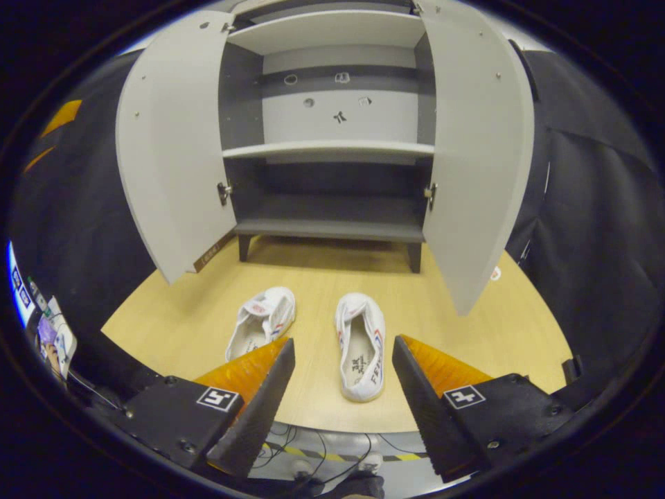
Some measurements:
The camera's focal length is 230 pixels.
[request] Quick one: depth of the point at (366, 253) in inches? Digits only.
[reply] 23.2
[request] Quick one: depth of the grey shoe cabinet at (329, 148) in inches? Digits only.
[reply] 14.3
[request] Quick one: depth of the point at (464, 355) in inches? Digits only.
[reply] 11.7
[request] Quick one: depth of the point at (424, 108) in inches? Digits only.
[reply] 15.9
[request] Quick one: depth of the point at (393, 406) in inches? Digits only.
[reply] 9.4
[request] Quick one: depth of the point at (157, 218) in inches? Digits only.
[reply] 10.1
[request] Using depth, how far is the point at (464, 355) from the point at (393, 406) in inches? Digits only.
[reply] 6.4
